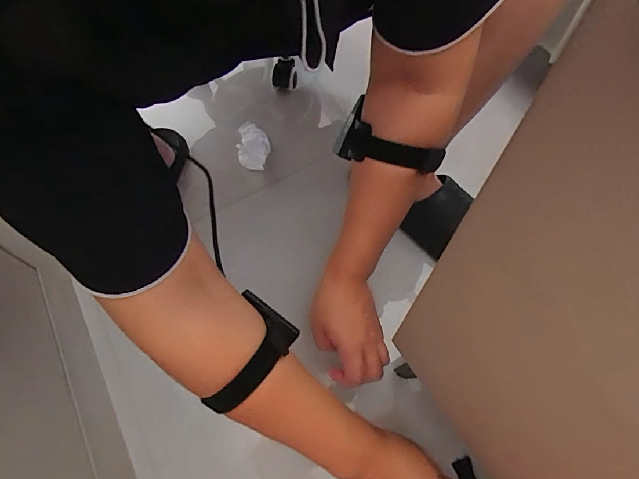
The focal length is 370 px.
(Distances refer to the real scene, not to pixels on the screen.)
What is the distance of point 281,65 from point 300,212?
313 mm

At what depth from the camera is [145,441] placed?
0.46 m

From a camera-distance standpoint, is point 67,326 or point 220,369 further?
point 67,326

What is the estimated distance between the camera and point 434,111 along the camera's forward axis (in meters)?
0.30

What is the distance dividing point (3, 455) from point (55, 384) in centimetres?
10.0

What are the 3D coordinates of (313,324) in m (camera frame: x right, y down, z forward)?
(-0.007, 0.095, 0.421)

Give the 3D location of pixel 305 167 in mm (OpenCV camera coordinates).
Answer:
(-24, -130, 672)

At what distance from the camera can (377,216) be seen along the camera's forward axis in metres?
0.37

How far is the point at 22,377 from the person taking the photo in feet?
1.14

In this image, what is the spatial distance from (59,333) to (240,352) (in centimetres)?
30.8

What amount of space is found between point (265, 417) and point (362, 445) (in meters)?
0.09

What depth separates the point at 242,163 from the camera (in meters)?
0.66

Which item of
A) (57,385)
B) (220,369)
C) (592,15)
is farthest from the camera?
(57,385)

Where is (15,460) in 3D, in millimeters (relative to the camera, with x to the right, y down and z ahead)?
(-246, 178, 303)

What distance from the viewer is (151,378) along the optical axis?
498 millimetres

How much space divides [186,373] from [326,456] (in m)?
0.14

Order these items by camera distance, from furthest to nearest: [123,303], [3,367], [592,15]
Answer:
[3,367]
[123,303]
[592,15]

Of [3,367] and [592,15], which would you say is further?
[3,367]

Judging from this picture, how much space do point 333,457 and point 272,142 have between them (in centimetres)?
53.3

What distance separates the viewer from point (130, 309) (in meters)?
0.25

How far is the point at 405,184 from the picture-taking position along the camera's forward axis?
1.135 feet

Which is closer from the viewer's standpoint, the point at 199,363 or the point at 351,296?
the point at 199,363

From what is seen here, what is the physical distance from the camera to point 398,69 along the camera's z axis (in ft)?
1.03
